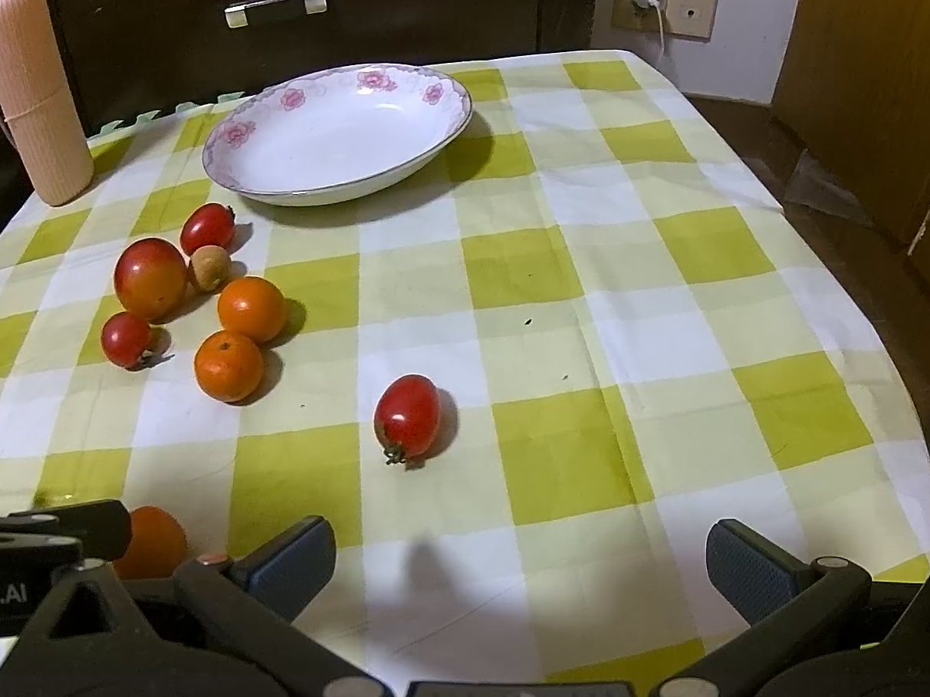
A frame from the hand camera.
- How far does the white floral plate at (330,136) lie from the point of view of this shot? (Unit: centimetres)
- The camera is 36.4 cm from the white floral plate at (330,136).
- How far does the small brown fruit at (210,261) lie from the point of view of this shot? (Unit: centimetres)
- The camera is 26.8 cm from the small brown fruit at (210,261).
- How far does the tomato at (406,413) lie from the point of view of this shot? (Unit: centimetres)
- The camera is 21.3 cm from the tomato at (406,413).
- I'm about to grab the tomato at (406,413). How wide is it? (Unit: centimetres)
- 2.6 cm wide.
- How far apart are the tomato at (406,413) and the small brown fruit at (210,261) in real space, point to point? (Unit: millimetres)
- Estimated: 156 mm.
